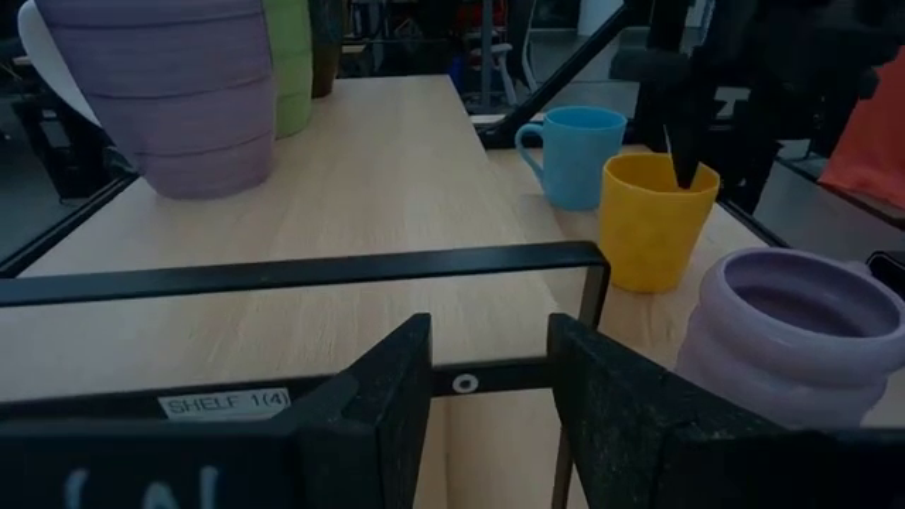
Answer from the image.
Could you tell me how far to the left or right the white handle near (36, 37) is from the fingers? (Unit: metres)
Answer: left 0.178 metres
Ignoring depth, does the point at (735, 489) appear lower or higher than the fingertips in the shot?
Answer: lower
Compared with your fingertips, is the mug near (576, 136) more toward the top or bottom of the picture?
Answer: top
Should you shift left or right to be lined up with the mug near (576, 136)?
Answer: right
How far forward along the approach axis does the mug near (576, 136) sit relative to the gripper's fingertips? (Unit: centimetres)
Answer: 39.5 centimetres
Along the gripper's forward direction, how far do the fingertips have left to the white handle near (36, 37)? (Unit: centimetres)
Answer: 10.3 centimetres
